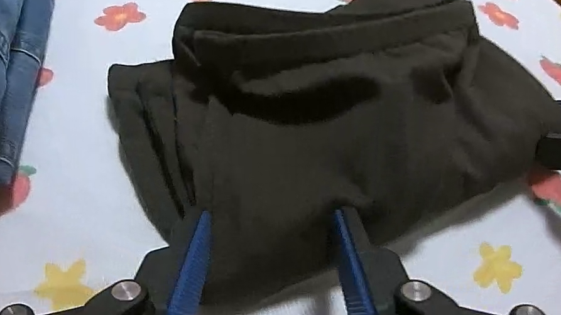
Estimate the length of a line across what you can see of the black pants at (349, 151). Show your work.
True size: about 10.0 cm
Endpoints: (285, 10), (390, 241)
Size in the image = sqrt((390 - 285)^2 + (241 - 10)^2) = 254 px
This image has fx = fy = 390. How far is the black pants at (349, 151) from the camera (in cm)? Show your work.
Distance = focal length * true size / size in the image = 390 * 10.0 / 254 = 15.4 cm
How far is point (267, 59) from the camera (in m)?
0.149
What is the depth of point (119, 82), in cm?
18.3
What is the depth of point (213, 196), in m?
0.131
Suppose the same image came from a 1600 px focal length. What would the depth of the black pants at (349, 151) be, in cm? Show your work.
Distance = focal length * true size / size in the image = 1600 * 10.0 / 254 = 63.0 cm
